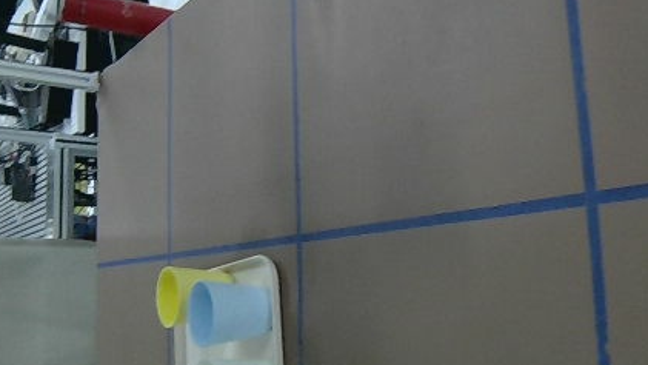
I need the length of the blue cup. (in cm)
Answer:
9.9
Find the depth of the blue cup. (in cm)
Answer:
79.7
How much is the width of the blue cup? (in cm)
Answer:
6.4
